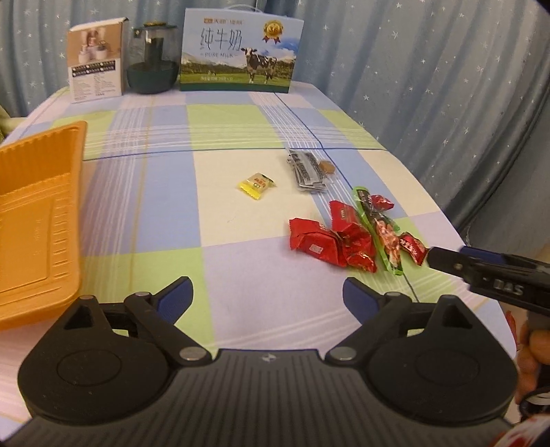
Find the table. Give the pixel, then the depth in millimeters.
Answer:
(172, 213), 273 millimeters

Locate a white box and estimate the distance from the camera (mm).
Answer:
(96,60), 388 mm

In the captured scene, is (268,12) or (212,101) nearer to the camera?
(212,101)

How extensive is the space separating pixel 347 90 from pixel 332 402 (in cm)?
91.6

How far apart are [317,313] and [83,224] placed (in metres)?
0.267

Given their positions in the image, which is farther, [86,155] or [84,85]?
[84,85]

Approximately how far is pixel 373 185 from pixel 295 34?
410 mm

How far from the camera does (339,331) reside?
21.3 cm

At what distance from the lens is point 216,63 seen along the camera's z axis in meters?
0.499

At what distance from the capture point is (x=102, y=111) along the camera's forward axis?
41.1 cm

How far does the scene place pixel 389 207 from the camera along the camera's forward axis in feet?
1.089

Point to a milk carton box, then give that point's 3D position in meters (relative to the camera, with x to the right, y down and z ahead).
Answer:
(241, 52), at (-0.063, -0.377, 0.497)

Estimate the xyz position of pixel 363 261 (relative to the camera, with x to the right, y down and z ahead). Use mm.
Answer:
(99, 46, 254)

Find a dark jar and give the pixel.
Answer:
[153,60]

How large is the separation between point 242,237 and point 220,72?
44.2 cm

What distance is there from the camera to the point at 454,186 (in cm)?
93.2

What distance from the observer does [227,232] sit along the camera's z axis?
0.269 meters

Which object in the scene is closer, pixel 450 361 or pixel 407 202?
pixel 450 361

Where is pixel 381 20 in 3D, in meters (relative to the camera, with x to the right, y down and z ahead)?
(0.360, -0.632, 0.585)

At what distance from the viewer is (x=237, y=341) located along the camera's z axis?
192 millimetres

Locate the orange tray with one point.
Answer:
(38, 220)

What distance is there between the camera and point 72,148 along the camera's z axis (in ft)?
0.869
